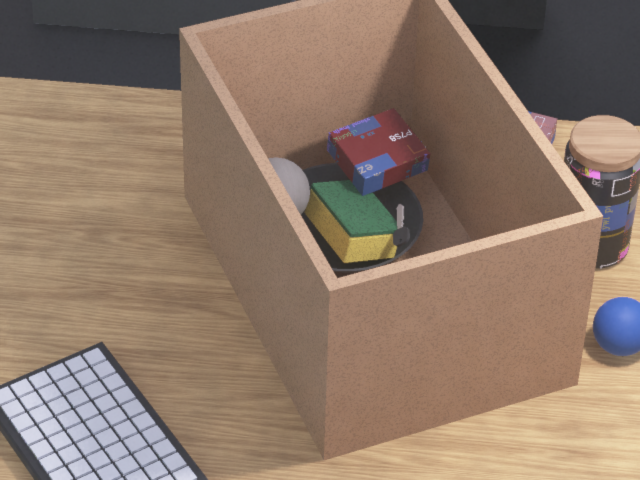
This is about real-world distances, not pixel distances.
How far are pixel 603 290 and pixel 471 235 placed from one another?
0.475 feet

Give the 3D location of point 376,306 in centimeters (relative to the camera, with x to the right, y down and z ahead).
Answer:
(4.9, 5.7, 190.2)

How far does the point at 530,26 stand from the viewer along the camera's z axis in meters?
3.803

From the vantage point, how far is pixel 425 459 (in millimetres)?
2021

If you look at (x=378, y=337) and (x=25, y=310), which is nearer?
(x=378, y=337)

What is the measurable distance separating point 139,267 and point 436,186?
32.4cm

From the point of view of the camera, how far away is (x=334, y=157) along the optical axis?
221.6 centimetres

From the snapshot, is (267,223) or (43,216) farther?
(43,216)

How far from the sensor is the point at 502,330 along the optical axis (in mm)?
1991

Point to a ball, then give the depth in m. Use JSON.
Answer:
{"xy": [618, 326], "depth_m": 2.081}

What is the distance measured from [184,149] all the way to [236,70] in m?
0.107

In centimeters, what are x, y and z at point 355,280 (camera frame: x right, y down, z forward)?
(3.0, 3.4, 187.5)

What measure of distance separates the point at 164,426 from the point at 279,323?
142 mm

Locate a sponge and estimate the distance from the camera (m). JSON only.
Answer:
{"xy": [351, 221], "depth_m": 2.146}

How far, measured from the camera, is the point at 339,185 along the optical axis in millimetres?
2198

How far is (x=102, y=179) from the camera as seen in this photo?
2285 millimetres

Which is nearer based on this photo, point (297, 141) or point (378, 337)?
point (378, 337)

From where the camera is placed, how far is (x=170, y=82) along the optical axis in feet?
12.102

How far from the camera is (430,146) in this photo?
7.452 feet
